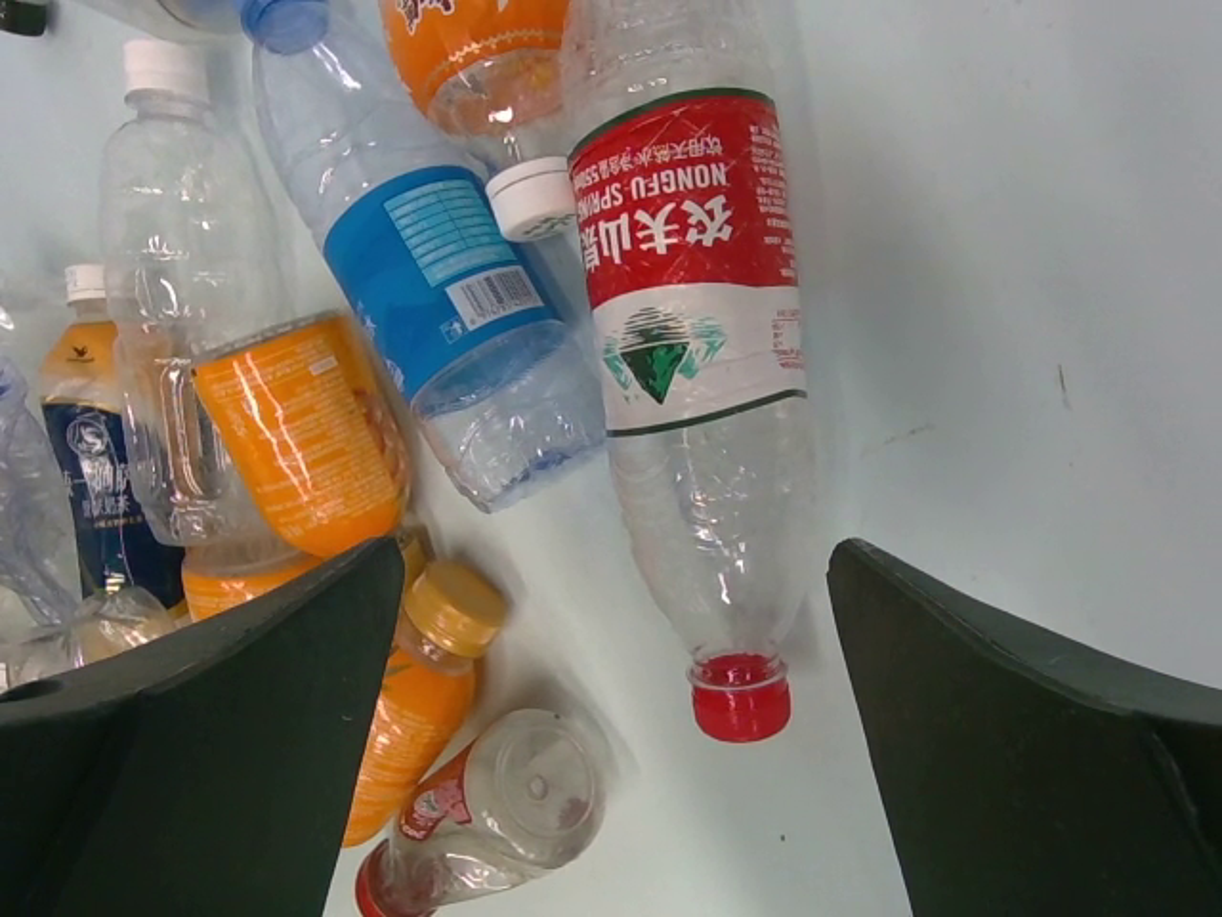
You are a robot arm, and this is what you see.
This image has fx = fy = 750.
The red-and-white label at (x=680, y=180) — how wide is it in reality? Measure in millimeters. 58 mm
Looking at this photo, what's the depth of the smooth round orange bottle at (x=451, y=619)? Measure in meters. 0.287 m
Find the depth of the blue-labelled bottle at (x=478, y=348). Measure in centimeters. 23.5 cm
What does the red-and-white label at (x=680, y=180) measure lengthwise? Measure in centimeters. 8.3 cm
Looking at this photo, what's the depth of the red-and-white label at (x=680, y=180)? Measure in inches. 7.6 in
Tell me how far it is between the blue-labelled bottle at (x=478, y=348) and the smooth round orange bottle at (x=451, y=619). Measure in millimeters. 111 mm
